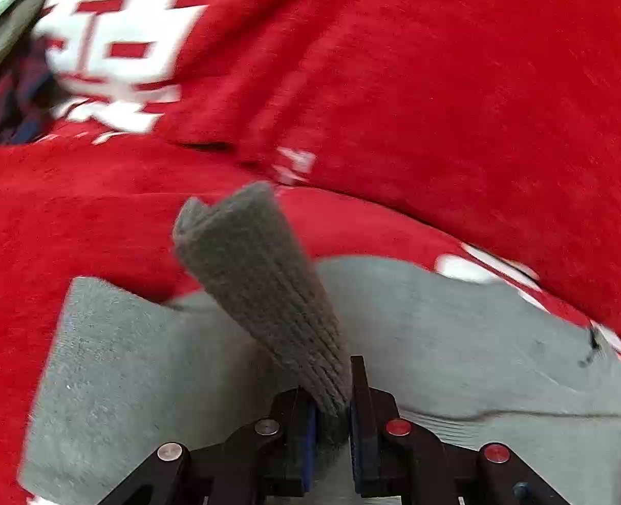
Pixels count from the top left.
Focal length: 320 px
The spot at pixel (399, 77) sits 20.2 centimeters from the camera.
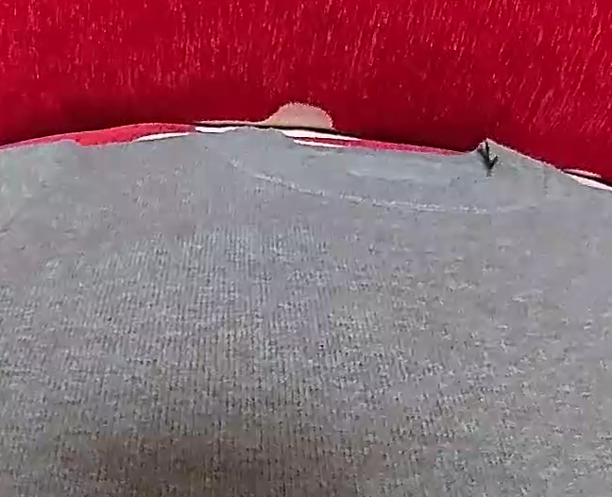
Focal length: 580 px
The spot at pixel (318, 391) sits 14.9 centimeters from the camera.
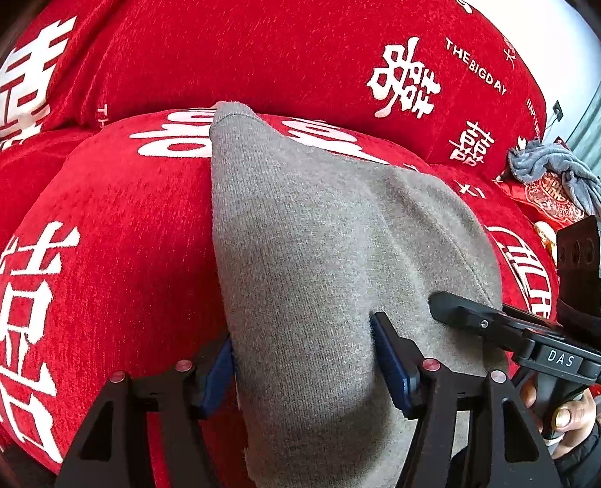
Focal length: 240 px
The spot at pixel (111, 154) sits 21.6 centimeters from the camera.
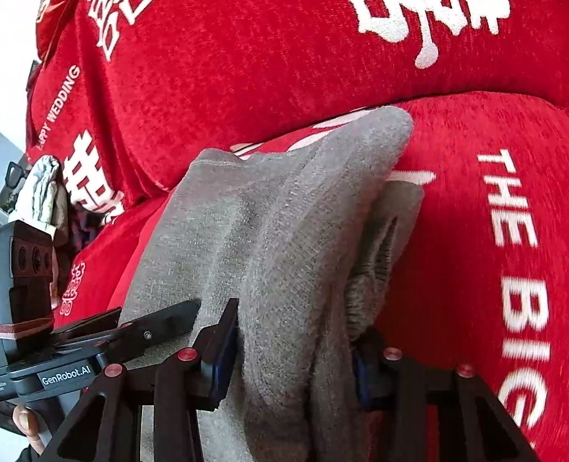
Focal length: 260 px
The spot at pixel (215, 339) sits 8.8 centimeters from the camera.
